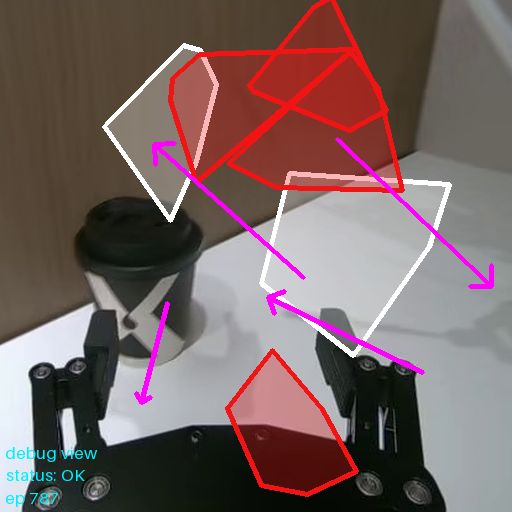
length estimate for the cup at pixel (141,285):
4.5 inches
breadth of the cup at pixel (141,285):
3.0 inches
